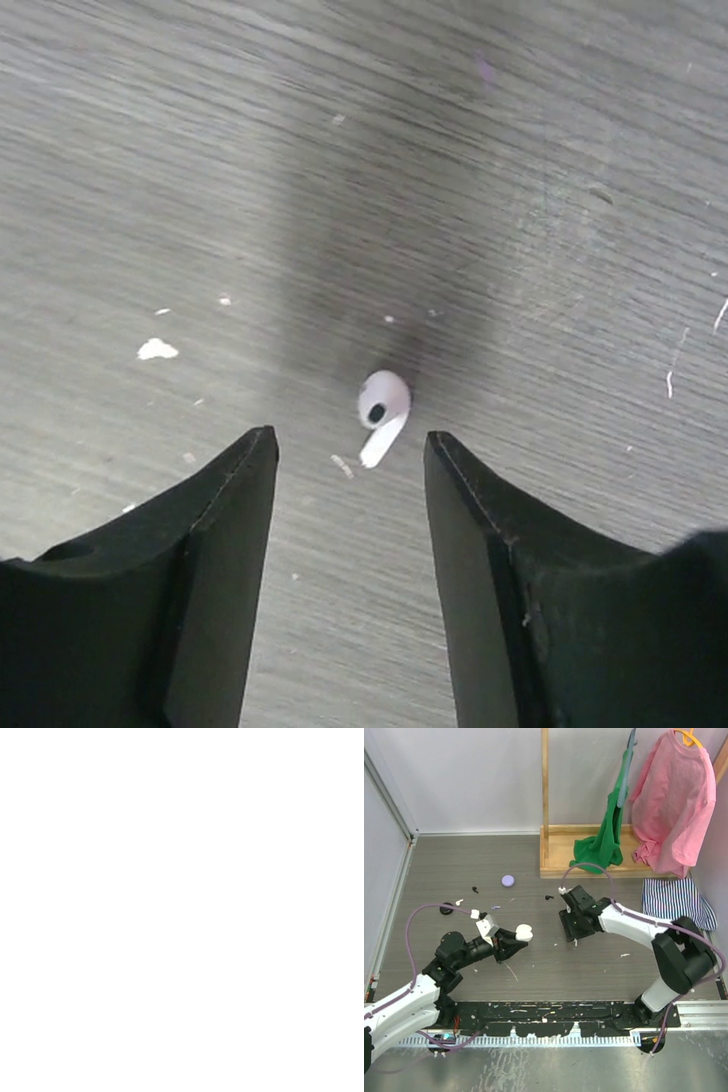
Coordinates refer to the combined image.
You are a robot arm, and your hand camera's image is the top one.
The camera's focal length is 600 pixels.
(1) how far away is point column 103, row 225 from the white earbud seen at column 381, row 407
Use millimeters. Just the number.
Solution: 89
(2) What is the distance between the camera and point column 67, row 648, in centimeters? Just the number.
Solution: 5.0
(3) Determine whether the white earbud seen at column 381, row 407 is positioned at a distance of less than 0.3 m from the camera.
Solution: yes
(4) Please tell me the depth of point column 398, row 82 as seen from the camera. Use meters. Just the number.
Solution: 0.134
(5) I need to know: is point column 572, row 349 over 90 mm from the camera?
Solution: yes
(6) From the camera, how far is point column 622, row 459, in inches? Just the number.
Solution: 6.8
